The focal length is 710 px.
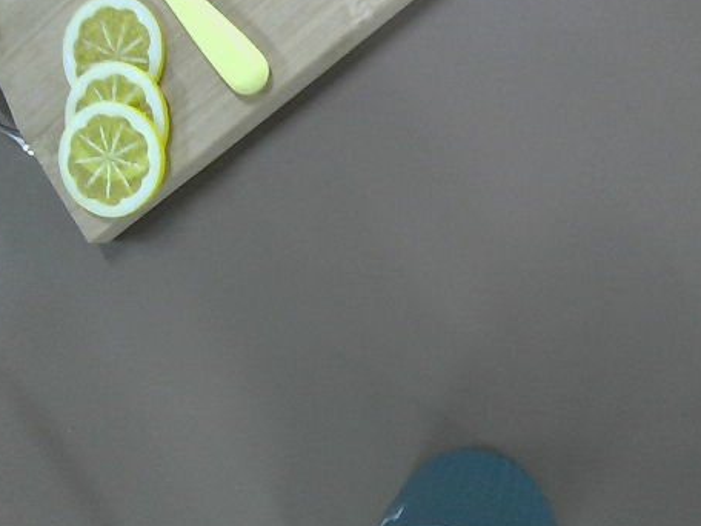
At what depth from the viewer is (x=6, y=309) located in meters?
0.423

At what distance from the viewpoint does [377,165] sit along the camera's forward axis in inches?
13.86

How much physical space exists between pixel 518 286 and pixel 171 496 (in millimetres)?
220

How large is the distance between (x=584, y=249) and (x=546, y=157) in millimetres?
47

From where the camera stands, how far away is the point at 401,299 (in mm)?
354

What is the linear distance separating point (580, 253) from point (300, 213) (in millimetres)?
140

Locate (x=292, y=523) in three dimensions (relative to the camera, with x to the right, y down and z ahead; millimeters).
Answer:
(-29, 135, 381)

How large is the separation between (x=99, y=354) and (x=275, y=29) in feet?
0.667

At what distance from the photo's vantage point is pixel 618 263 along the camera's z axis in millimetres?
323

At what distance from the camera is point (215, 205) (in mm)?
379

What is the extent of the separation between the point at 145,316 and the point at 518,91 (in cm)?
23.0

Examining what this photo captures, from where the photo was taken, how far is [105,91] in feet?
1.192

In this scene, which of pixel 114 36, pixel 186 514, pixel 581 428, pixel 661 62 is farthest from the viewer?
pixel 186 514

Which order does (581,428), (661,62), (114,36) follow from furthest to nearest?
(114,36) > (581,428) > (661,62)

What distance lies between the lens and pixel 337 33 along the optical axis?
0.335 m

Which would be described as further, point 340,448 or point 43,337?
point 43,337

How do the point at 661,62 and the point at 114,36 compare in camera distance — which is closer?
the point at 661,62

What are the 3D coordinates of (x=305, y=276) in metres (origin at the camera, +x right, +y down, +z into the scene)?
(-0.023, 0.007, 0.368)

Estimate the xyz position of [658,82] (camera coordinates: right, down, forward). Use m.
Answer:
(0.140, -0.082, 0.311)

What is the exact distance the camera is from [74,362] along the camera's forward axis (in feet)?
1.352

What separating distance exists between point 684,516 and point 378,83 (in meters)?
0.249

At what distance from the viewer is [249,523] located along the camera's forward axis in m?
0.388
